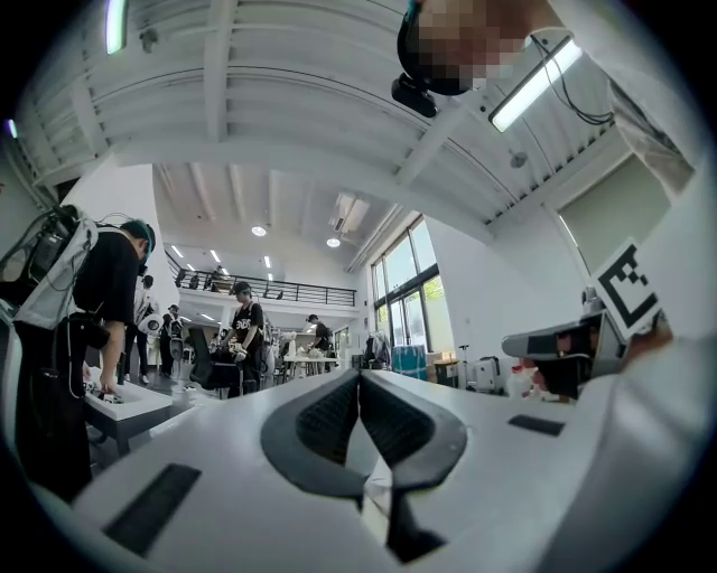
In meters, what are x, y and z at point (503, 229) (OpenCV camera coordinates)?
(2.511, -0.997, 2.337)

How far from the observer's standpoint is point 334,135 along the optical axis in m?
1.349

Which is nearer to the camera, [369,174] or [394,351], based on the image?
[369,174]

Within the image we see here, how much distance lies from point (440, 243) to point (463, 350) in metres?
2.463

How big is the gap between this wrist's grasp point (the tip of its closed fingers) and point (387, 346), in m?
6.304

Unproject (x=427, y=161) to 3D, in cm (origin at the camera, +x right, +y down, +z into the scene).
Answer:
(69.9, -129.4, 143.7)

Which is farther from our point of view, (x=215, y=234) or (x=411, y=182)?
(x=215, y=234)

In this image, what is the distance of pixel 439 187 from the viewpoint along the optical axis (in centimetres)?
195.0

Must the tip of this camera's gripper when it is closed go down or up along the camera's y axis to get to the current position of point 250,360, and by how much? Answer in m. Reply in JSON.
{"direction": "down", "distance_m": 0.884}

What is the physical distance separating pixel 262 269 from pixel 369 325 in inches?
210.47

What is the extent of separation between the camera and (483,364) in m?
2.049

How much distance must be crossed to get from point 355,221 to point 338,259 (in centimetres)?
239.0

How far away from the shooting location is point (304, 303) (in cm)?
723.2

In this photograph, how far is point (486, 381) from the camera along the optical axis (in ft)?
6.374

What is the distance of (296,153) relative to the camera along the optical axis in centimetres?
135.7

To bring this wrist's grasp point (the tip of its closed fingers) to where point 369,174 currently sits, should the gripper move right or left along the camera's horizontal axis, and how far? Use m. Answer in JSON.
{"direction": "right", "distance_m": 0.099}

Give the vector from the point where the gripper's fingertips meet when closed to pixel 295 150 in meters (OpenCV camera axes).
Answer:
(-0.648, -1.419, 1.245)

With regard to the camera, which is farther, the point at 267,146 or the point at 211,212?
the point at 211,212

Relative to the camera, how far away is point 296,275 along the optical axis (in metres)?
7.406

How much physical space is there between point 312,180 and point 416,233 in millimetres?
3937

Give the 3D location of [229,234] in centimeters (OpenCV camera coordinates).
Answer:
(-604.4, -244.8, 652.6)

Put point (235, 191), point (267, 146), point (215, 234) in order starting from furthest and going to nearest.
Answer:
point (215, 234)
point (235, 191)
point (267, 146)

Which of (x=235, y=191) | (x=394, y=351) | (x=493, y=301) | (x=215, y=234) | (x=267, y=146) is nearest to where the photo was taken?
(x=267, y=146)

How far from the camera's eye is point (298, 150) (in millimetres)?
1368

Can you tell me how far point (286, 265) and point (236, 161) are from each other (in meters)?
6.496

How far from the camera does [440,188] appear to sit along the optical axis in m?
1.967

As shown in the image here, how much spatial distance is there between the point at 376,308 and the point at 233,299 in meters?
6.148
